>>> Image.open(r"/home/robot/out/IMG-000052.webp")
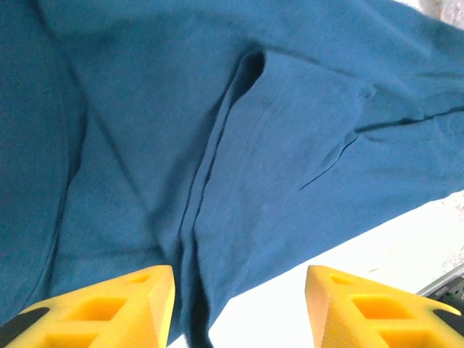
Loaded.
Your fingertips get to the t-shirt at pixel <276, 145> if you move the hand 1 inch to the right, 0 inches up and 4 inches forward.
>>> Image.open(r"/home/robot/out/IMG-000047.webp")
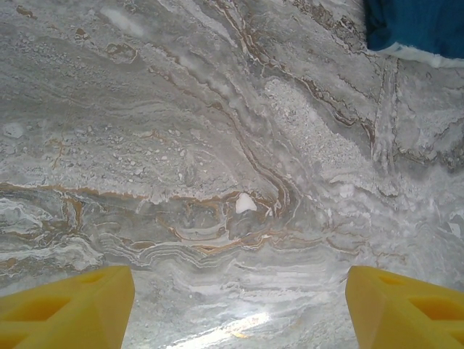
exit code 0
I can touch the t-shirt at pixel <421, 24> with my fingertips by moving 9 inches to the right, 3 inches up and 13 inches forward.
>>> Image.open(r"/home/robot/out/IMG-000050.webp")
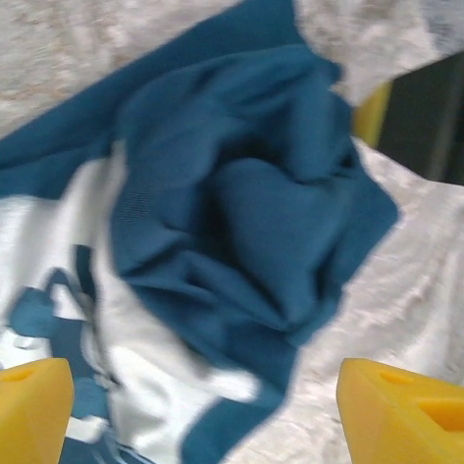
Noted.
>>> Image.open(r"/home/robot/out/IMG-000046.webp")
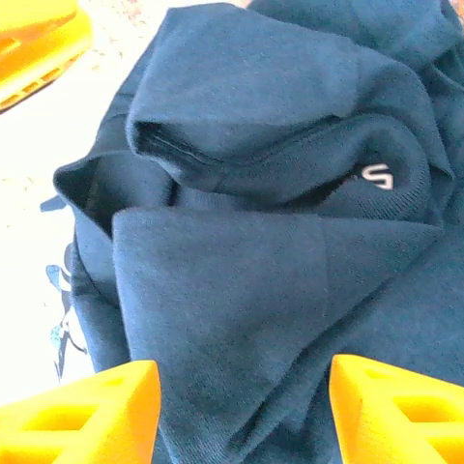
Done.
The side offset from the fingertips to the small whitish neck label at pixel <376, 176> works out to 2 inches to the right.
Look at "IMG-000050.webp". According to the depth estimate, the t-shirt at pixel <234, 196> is 8 inches from the camera.
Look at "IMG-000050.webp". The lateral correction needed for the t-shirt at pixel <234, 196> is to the right.
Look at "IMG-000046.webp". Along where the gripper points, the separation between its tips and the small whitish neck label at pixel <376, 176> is 3 inches.
